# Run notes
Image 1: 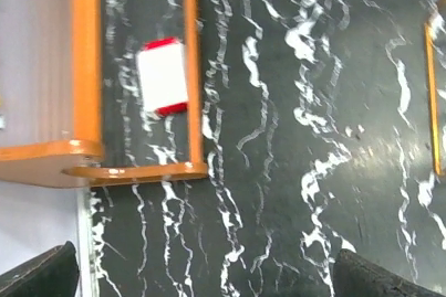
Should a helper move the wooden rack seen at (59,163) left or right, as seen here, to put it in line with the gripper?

right

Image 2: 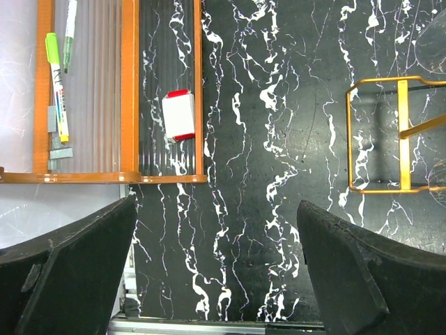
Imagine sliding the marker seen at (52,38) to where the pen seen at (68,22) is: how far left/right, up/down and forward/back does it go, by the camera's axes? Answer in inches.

0.9 in to the right, 0.7 in up, 0.1 in back

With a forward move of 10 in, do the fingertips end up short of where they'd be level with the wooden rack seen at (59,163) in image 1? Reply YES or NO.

NO

